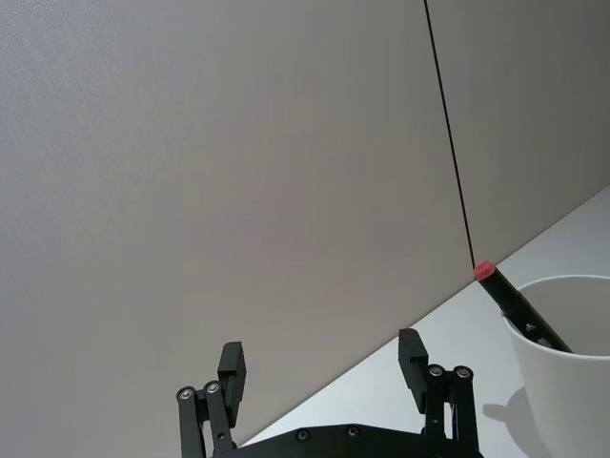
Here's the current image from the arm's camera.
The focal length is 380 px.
For the spot at column 544, row 335 versus the spot at column 308, row 268, the deeper object is the spot at column 308, row 268.
The distance separating the spot at column 544, row 335 and the spot at column 308, row 268 is roughly 20.4 centimeters.
The camera depth at the spot at column 382, row 230 is 41.5 centimeters.
